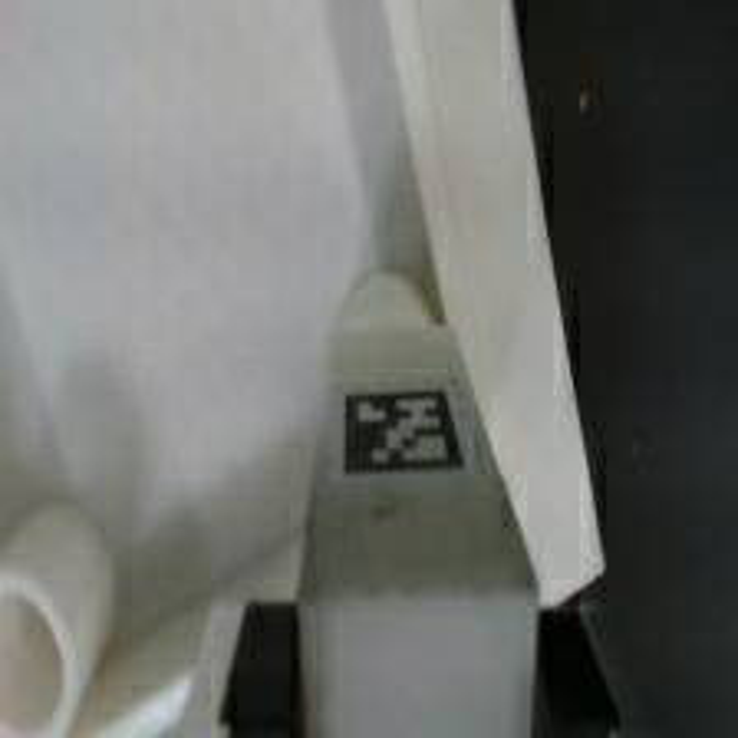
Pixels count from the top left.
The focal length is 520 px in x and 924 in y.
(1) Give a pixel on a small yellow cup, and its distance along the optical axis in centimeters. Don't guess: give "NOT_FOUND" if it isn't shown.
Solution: NOT_FOUND
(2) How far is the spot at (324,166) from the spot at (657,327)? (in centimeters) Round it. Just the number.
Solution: 10
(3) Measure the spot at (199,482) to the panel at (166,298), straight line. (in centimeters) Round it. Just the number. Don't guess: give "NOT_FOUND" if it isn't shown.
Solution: 3
